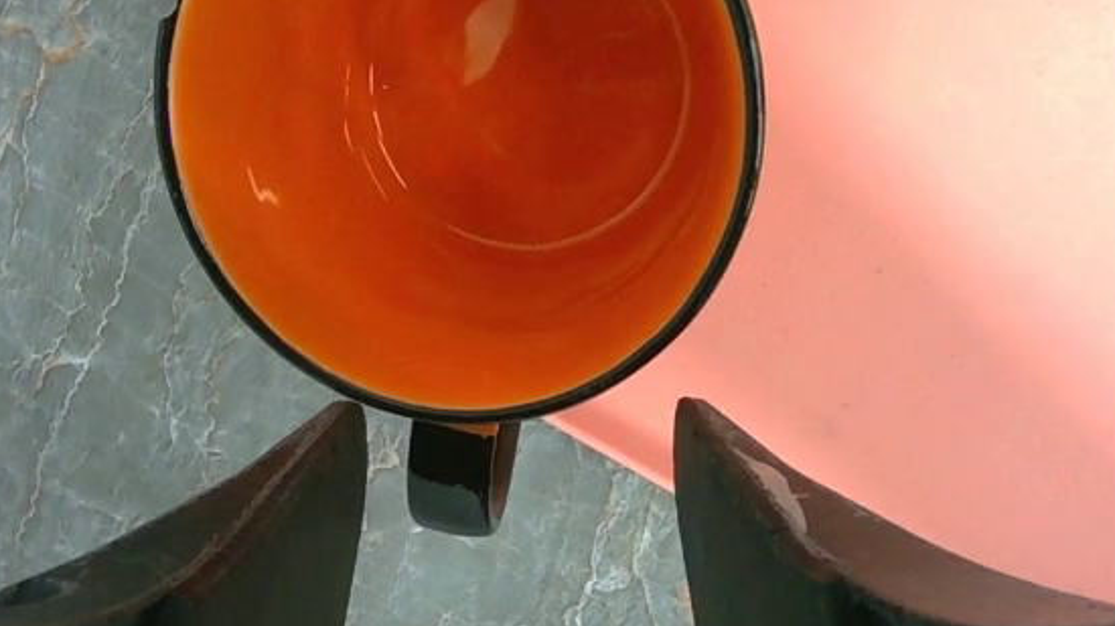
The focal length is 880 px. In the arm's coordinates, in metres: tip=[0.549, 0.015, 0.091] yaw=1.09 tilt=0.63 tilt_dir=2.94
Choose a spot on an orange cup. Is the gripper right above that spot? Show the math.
Orange cup: at (461, 84)
Spot straight below the gripper: (574, 302)
Gap right in the image ≈ -0.019 m
Gap up in the image ≈ 0.054 m
Image right, in the arm's axes = (cos(yaw), sin(yaw)) = (cos(1.09), sin(1.09)) = (0.462, 0.887)
Image up, in the arm's axes = (-sin(yaw), cos(yaw)) = (-0.887, 0.462)
Move = gap right * image right + gap up * image up = -0.019 * (0.462, 0.887) + 0.054 * (-0.887, 0.462) = (-0.057, 0.008) m
Target = tip + move = (0.549, 0.015) + (-0.057, 0.008) = (0.492, 0.023) m
Distance to move = sqrt((-0.057)^2 + 0.008^2) = 0.058 m
Lined up (within 0.02 m)? 0.058 >= 0.02, so no
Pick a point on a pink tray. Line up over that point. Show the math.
Pink tray: at (1034, 327)
Spot straight below the gripper: (574, 302)
Gap right in the image ≈ 0.107 m
Gap up in the image ≈ -0.002 m
Image right, in the arm's axes = (cos(yaw), sin(yaw)) = (cos(1.09), sin(1.09)) = (0.462, 0.887)
Image up, in the arm's axes = (-sin(yaw), cos(yaw)) = (-0.887, 0.462)
Move = gap right * image right + gap up * image up = 0.107 * (0.462, 0.887) + (-0.002) * (-0.887, 0.462) = (0.051, 0.094) m
Target = tip + move = (0.549, 0.015) + (0.051, 0.094) = (0.600, 0.109) m
Distance to move = sqrt(0.051^2 + 0.094^2) = 0.107 m
Already lined up (within 0.02 m)? 0.107 >= 0.02, so no
